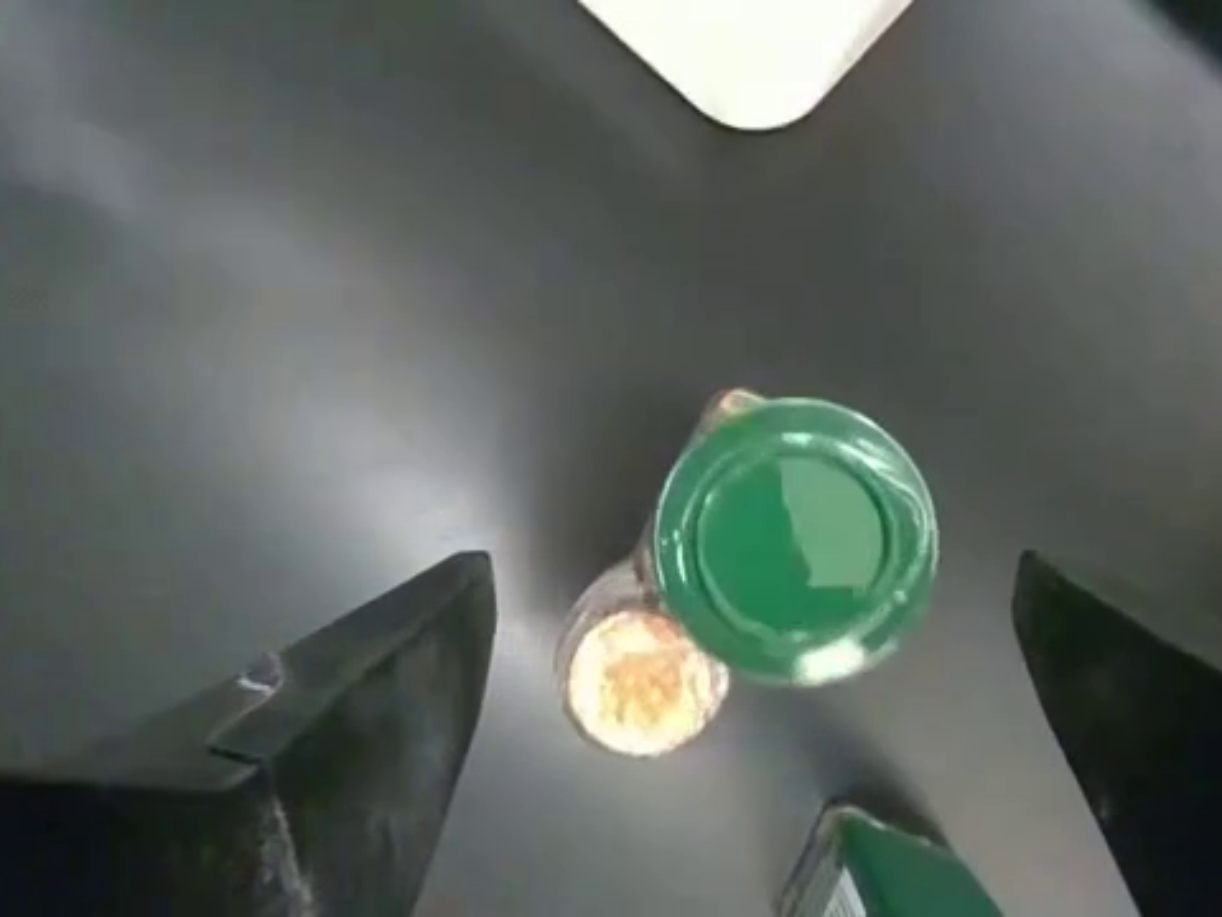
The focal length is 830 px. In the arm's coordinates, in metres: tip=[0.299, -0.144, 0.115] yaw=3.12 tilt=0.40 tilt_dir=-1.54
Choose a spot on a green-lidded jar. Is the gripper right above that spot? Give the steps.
Green-lidded jar: pixel (795, 541)
Spot straight below the gripper: (767, 579)
Error right in the picture ≈ 0.005 m
Error up in the picture ≈ 0.006 m
Picture right, in the arm's axes = (cos(yaw), sin(yaw)) = (cos(3.12), sin(3.12)) = (-1.000, 0.022)
Picture up, in the arm's axes = (-sin(yaw), cos(yaw)) = (-0.022, -1.000)
Move = error right × picture right + error up × picture up = 0.005 × (-1.000, 0.022) + 0.006 × (-0.022, -1.000) = (-0.005, -0.006) m
New position = tip + move = (0.299, -0.144) + (-0.005, -0.006) = (0.294, -0.150) m
Length of the move = √((-0.005)² + (-0.006)²) = 0.008 m
Lined up (within 0.02 m)? 0.008 < 0.02, so yes
